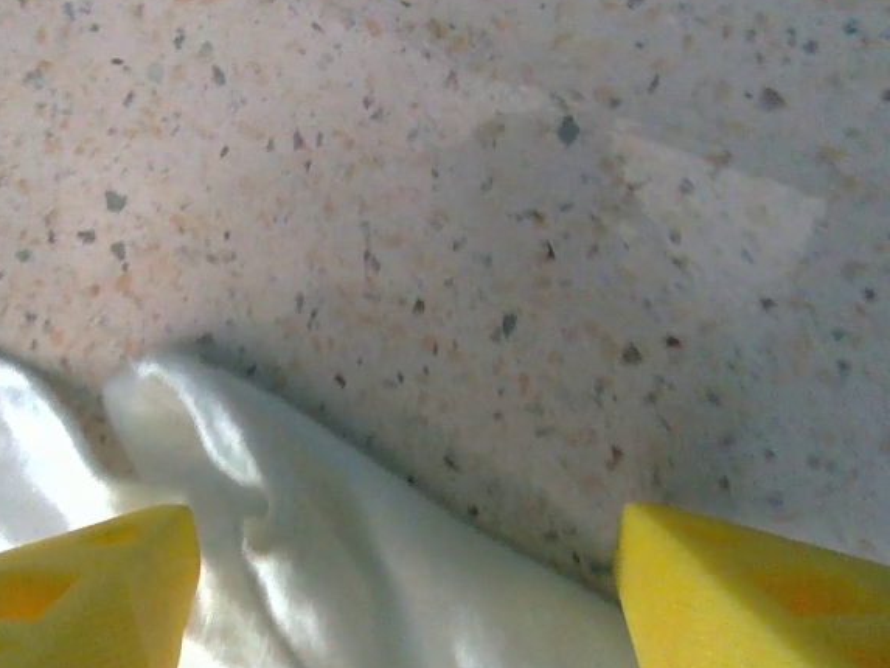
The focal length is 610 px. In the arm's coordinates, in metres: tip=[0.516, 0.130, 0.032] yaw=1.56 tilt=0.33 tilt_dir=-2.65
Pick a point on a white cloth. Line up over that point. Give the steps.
White cloth: pixel (336, 572)
Going straight down, the gripper lands at: (417, 489)
Gap right in the image: about -0.016 m
Gap up in the image: about -0.018 m
Image right, in the arm's axes = (cos(yaw), sin(yaw)) = (cos(1.56), sin(1.56)) = (0.011, 1.000)
Image up, in the arm's axes = (-sin(yaw), cos(yaw)) = (-1.000, 0.011)
Move = gap right * image right + gap up * image up = -0.016 * (0.011, 1.000) + (-0.018) * (-1.000, 0.011) = (0.018, -0.016) m
Target = tip + move = (0.516, 0.130) + (0.018, -0.016) = (0.534, 0.114) m
Length of the move = sqrt(0.018^2 + (-0.016)^2) = 0.024 m
Lined up before the move (within 0.02 m)? 0.024 >= 0.02, so no
